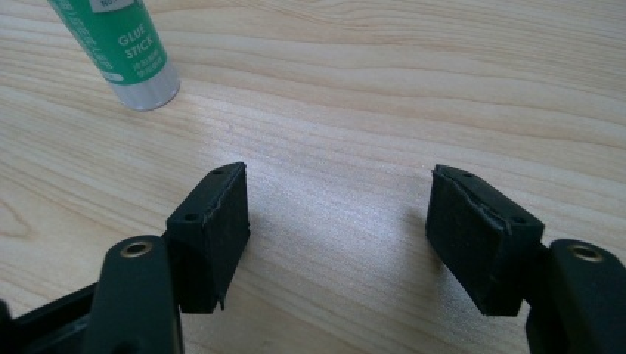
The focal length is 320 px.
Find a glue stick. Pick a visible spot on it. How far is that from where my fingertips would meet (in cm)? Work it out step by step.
Where the fingertips would meet: at (337, 195), depth ~ 11.2 cm
Glue stick: at (109, 25), depth ~ 10.1 cm
Forward = object depth - fingertip depth = 10.1 - 11.2 = -1.1 cm
Right of the fingertips ~ -7.3 cm
Down from the fingertips ~ -5.4 cm
Total distance = sqrt(forward**2 + right**2 + down**2) = sqrt((-1.1)**2 + (-7.3)**2 + (-5.4)**2) = 9.1 cm
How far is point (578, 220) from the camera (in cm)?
10.8
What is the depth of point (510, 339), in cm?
9.0
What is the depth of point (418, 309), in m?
0.09
